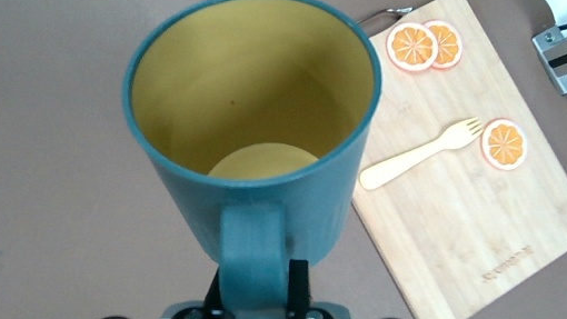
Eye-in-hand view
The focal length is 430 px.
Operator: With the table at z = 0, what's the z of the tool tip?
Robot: 30cm
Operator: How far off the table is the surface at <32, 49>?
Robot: 0cm
